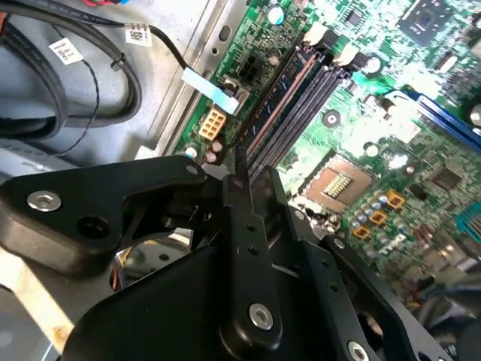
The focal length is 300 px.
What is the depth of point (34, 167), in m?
0.16
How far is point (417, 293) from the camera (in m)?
0.25
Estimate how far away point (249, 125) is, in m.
0.18
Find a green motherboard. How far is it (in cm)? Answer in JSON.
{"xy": [413, 176], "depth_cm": 21.9}
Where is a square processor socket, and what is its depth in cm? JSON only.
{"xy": [338, 184], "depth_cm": 22.2}
